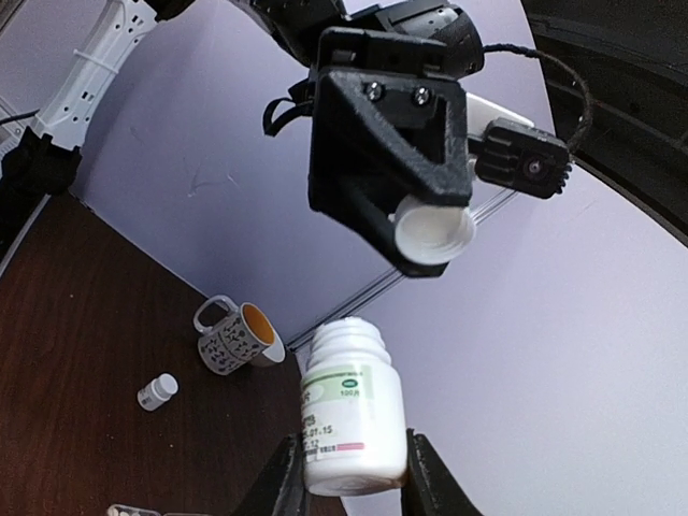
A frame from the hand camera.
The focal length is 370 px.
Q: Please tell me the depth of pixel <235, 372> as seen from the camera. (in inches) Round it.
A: 26
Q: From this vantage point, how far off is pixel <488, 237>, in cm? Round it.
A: 90
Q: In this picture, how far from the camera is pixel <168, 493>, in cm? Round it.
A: 34
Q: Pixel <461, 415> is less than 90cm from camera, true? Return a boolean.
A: true
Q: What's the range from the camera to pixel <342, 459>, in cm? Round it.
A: 7
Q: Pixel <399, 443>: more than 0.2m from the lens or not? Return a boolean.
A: false
